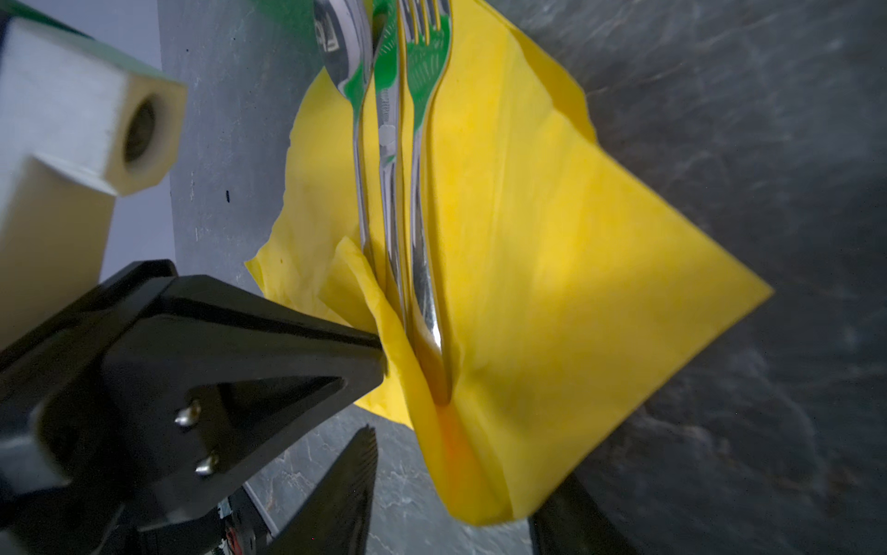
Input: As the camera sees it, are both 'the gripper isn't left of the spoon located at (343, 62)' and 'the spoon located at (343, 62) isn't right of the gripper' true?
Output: Yes
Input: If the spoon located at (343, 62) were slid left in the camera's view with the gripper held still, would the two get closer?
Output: No
